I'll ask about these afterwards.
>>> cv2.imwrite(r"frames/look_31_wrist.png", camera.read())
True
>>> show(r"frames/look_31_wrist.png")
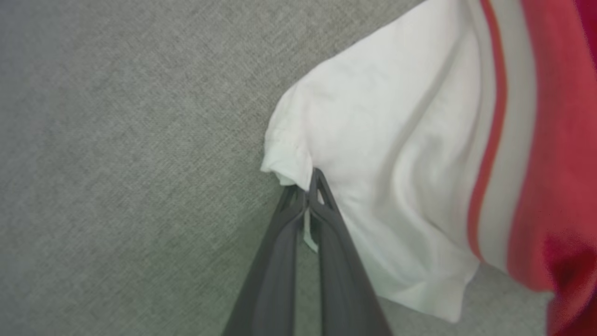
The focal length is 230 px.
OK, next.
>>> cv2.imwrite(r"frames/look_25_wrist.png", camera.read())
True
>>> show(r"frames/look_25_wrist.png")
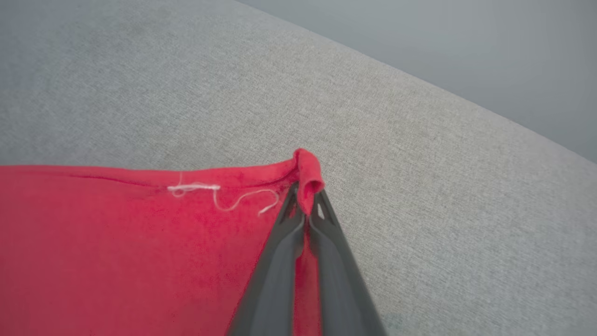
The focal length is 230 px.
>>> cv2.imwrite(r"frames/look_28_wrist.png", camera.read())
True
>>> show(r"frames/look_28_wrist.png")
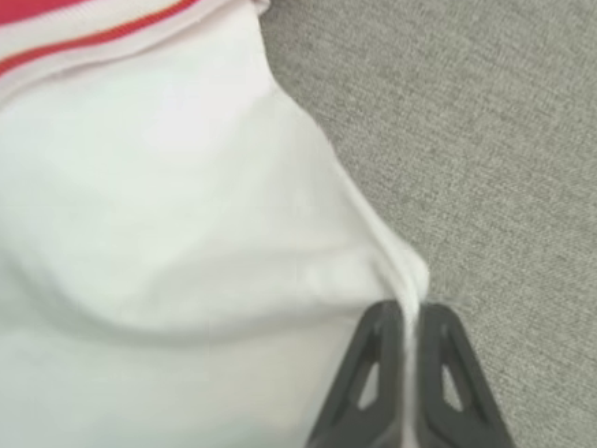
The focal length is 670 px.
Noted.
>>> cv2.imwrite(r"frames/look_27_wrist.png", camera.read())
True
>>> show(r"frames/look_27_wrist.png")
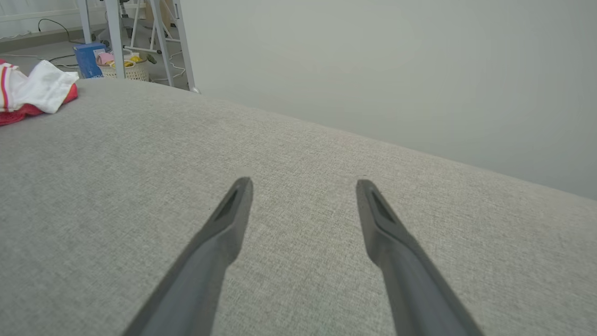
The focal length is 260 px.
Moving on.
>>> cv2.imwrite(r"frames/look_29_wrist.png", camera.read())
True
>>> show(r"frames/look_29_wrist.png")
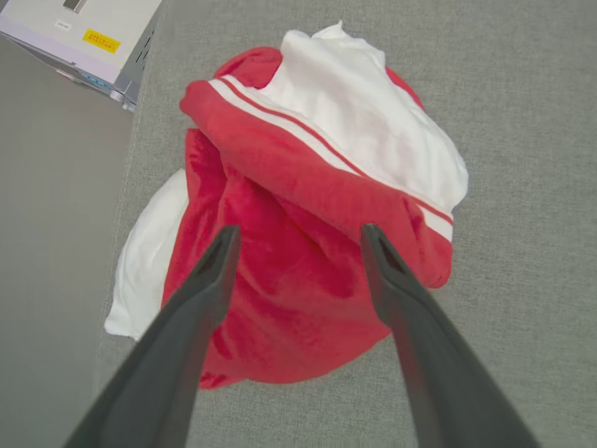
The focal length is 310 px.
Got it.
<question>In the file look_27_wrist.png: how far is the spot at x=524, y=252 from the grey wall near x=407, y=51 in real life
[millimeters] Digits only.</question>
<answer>356</answer>
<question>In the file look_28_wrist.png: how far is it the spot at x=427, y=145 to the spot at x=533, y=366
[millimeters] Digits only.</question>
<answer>65</answer>
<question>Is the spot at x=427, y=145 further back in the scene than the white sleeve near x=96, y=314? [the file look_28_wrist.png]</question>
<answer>Yes.</answer>
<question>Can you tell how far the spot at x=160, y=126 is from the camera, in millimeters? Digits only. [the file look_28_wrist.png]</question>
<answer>139</answer>
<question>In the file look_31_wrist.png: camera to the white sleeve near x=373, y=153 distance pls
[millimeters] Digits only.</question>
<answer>99</answer>
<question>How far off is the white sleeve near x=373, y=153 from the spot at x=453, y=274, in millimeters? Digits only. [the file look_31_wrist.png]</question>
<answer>66</answer>
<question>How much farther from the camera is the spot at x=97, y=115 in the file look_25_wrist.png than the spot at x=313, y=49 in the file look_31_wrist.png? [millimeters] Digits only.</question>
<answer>103</answer>
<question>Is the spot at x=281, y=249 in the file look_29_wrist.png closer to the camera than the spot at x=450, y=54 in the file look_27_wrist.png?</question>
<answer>Yes.</answer>
